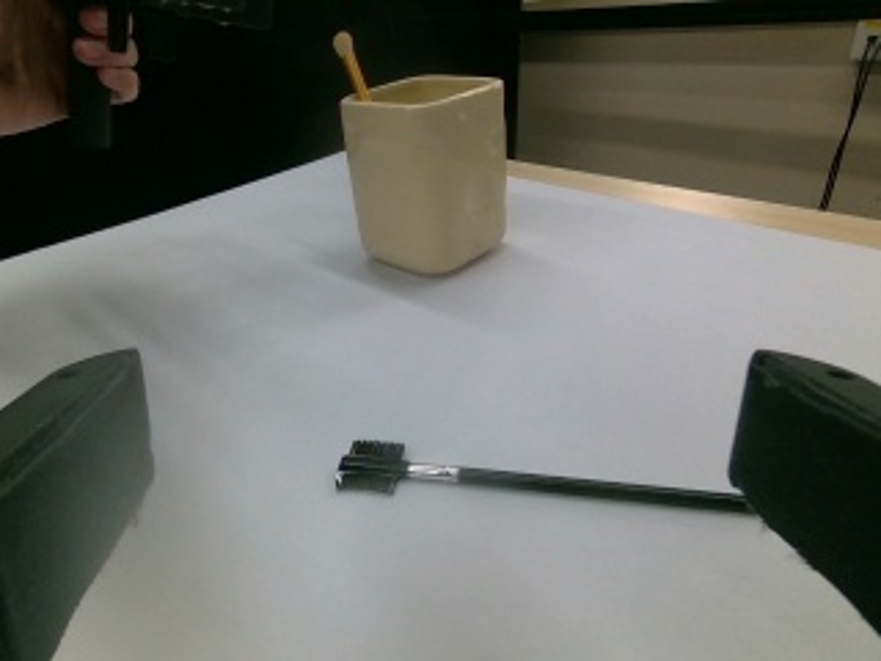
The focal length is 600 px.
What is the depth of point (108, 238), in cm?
54.5
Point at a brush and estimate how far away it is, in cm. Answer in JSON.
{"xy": [532, 480], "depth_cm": 22.6}
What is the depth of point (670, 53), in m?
1.352
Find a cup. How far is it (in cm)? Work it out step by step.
Position in the image: (428, 172)
Edges: (350, 178), (504, 172)
Size in the image = sqrt((504 - 350)^2 + (178 - 172)^2) = 154 px
Real size: about 9.8 cm
Distance = focal length * real size / size in the image = 600 * 9.8 / 154 = 38.2 cm
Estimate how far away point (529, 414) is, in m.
0.264
